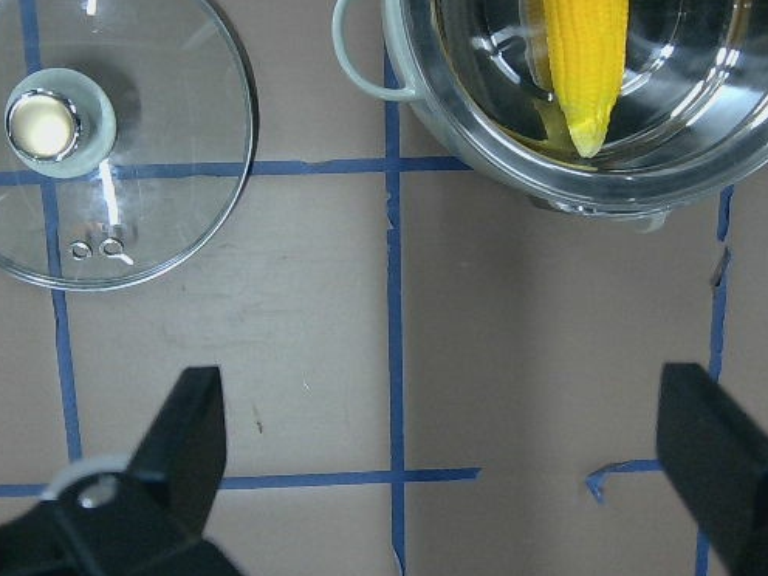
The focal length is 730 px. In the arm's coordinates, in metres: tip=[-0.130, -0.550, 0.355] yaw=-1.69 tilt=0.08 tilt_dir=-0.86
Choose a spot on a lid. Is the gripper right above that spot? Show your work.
Lid: at (76, 121)
Going straight down, the gripper lands at: (387, 189)
Offset right in the image ≈ -0.190 m
Offset up in the image ≈ 0.052 m
Image right, in the arm's axes = (cos(yaw), sin(yaw)) = (cos(-1.69), sin(-1.69)) = (-0.119, -0.993)
Image up, in the arm's axes = (-sin(yaw), cos(yaw)) = (0.993, -0.119)
Move = offset right × image right + offset up × image up = -0.190 × (-0.119, -0.993) + 0.052 × (0.993, -0.119) = (0.074, 0.182) m
Target = tip + move = (-0.130, -0.550) + (0.074, 0.182) = (-0.056, -0.368) m
Length of the move = √(0.074² + 0.182²) = 0.196 m
Lined up (within 0.02 m)? 0.196 ≥ 0.02, so no
